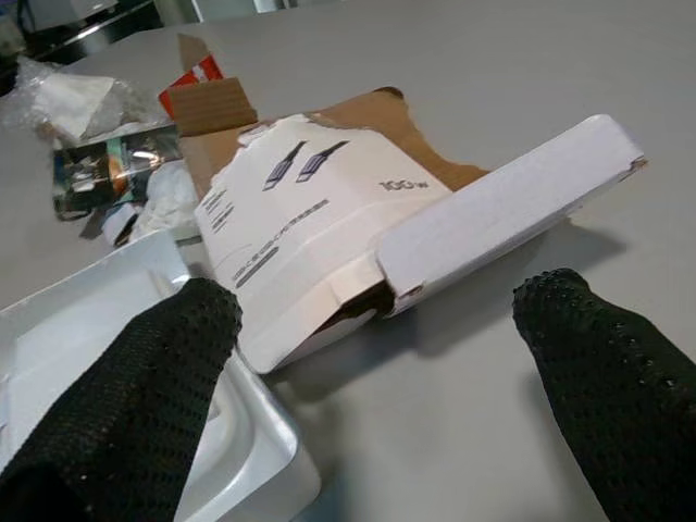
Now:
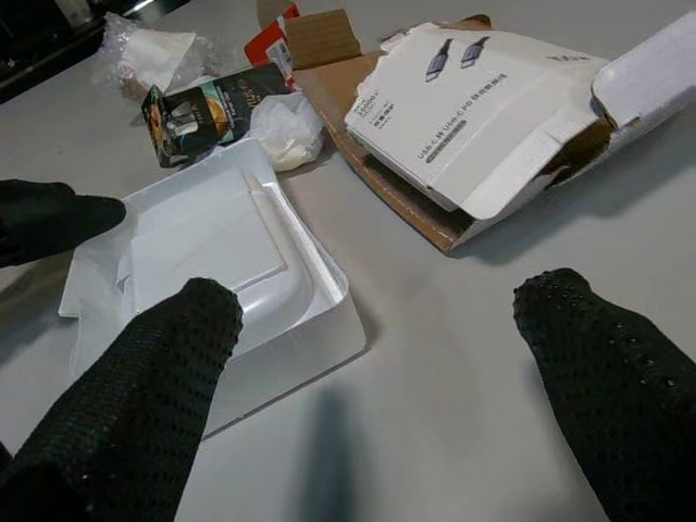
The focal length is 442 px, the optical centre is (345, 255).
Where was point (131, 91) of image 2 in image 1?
[45, 134]
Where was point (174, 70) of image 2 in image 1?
[91, 115]
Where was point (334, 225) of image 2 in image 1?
hidden
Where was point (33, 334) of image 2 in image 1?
out of view
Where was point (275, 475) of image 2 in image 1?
out of view
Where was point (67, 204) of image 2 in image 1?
out of view
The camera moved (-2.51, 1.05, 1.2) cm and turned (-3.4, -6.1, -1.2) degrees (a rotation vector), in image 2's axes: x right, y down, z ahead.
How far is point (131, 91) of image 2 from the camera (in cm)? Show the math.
In image 1: (45, 134)
Lens distortion: small
Without the rotation = (45, 134) rotated by (3.4, 6.1, 1.2) degrees = (107, 108)
Disparity in x = 107 - 131 = -24 px
Pixels from centre = 107 - 345 = -238 px
Depth = (focal length * move right - pixels from centre * move ahead) / disparity = (442 * (-2.51) - (-238) * 1.2) / (-24) = (-1109.42 - (-285.6)) / (-24) = -823.82 / (-24) = 34.3 cm
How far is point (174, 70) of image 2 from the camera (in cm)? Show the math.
In image 1: (91, 115)
Lens distortion: small
Without the rotation = (91, 115) rotated by (3.4, 6.1, 1.2) degrees = (149, 89)
Disparity in x = 149 - 174 = -25 px
Pixels from centre = 149 - 345 = -196 px
Depth = (focal length * move right - pixels from centre * move ahead) / disparity = (442 * (-2.51) - (-196) * 1.2) / (-25) = (-1109.42 - (-235.2)) / (-25) = -874.22 / (-25) = 35.0 cm
